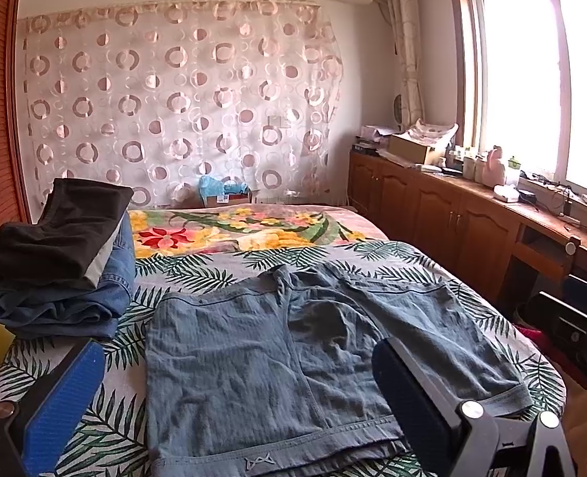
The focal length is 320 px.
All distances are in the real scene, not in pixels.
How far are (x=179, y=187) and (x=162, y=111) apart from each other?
0.542 metres

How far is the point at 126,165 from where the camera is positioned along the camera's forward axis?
1898 mm

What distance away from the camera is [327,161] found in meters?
2.388

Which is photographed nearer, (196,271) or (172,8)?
(196,271)

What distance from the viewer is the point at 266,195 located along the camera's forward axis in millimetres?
2314

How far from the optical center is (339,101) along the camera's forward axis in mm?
2256

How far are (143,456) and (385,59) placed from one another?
9.015ft

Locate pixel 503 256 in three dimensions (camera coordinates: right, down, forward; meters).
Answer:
(1.027, 0.070, 1.317)

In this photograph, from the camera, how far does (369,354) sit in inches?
13.12

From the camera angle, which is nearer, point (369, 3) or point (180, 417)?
point (180, 417)

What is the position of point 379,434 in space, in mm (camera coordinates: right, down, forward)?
(82, 165, 236)

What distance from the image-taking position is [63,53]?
1.442 m

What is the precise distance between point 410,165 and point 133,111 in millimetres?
1792

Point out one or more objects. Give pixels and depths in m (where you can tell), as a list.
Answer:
- pants (287, 362): 0.316 m
- curtain (183, 102): 1.892 m
- window (558, 81)
- tabletop (506, 201): 1.352 m

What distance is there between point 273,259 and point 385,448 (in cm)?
37.0

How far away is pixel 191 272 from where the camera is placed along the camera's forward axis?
48.6 cm

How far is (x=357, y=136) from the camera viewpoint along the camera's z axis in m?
2.402

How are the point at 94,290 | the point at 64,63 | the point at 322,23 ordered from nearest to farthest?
the point at 94,290, the point at 64,63, the point at 322,23
